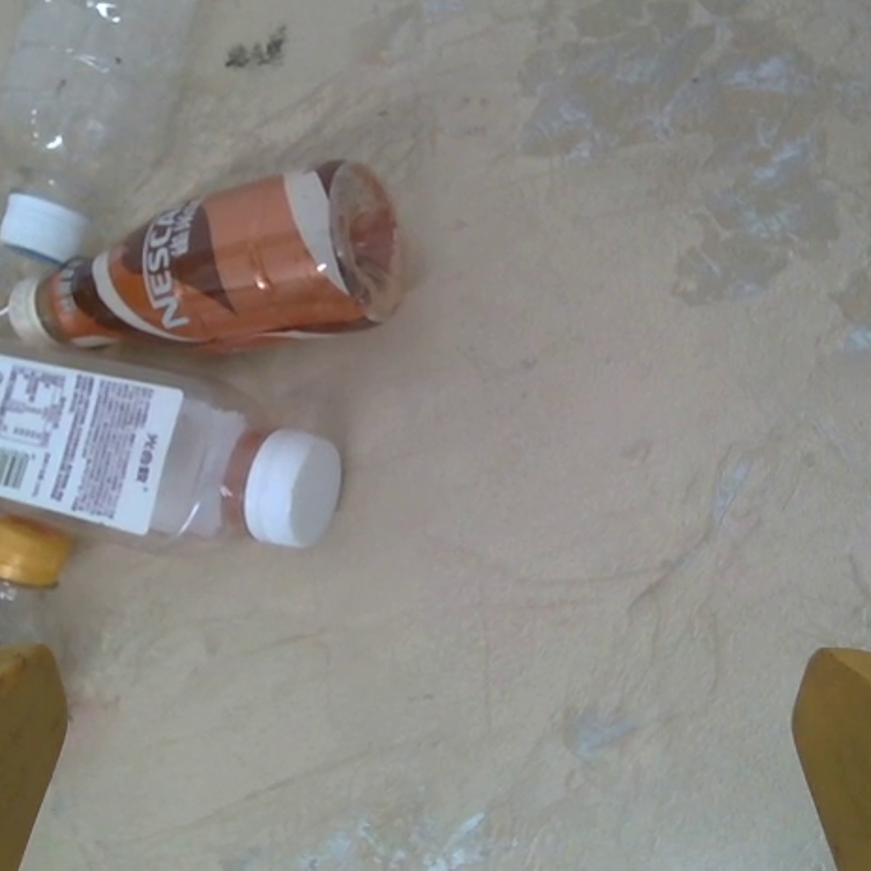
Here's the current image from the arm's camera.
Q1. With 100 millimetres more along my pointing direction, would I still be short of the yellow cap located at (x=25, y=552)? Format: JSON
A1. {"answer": true}

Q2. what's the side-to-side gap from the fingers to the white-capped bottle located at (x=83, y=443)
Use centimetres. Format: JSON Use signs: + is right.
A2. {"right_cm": -12.7}

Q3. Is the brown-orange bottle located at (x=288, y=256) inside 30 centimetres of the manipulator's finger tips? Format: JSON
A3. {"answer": true}

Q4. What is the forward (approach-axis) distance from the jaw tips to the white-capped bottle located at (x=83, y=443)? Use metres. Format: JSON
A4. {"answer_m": 0.165}

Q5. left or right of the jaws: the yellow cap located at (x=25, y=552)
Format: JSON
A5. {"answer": "left"}

